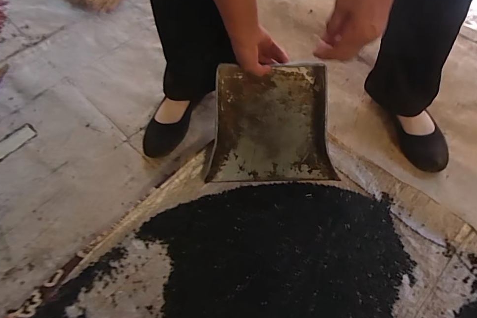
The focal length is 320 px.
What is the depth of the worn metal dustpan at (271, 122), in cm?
64.4
